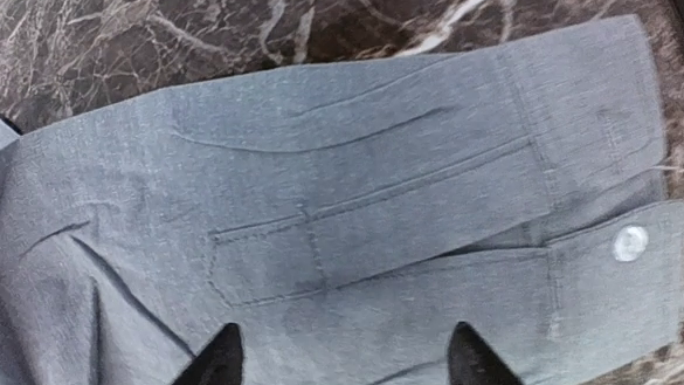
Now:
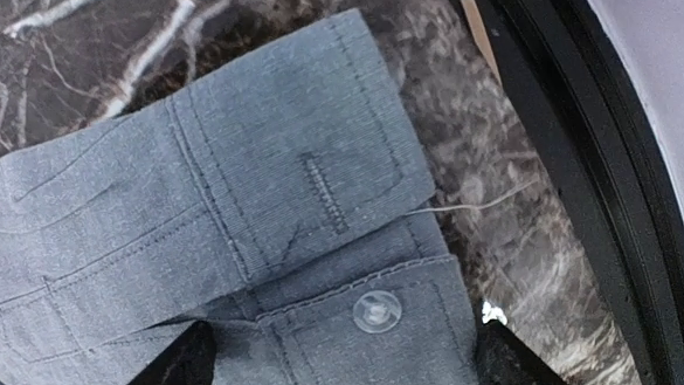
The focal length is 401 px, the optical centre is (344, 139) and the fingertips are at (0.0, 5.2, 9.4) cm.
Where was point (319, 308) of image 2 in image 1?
[594, 236]
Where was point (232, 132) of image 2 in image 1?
[556, 84]
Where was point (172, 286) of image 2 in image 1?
[480, 211]
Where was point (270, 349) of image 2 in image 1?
[548, 273]
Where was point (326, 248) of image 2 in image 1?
[610, 184]
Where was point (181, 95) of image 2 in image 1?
[515, 46]
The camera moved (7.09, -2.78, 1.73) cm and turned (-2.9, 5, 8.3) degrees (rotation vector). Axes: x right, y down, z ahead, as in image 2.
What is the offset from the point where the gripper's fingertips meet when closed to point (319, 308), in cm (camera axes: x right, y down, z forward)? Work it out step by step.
In image 1: (594, 236)
Lens distortion: too large to triangulate
Estimated depth ≈ 8.9 cm
Right of the camera ≈ -0.6 cm
Down from the camera ≈ 4.0 cm
Offset = (right, down, depth) - fingertips = (-0.6, 4.0, 8.9) - (0.0, 5.2, 9.4) = (-0.6, -1.2, -0.5) cm
Between the fingers? maybe
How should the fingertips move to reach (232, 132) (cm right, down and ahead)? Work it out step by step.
In image 1: (556, 84)
Lens distortion: too large to triangulate
Estimated depth ≈ 8.7 cm
Right of the camera = (x - centre x) · depth / focal length = (232 - 344) · 8.7 / 401 = -2.4 cm
Down from the camera = (y - centre y) · depth / focal length = (132 - 139) · 8.7 / 401 = -0.2 cm
Offset = (right, down, depth) - fingertips = (-2.4, -0.2, 8.7) - (0.0, 5.2, 9.4) = (-2.4, -5.4, -0.7) cm
Between the fingers? no
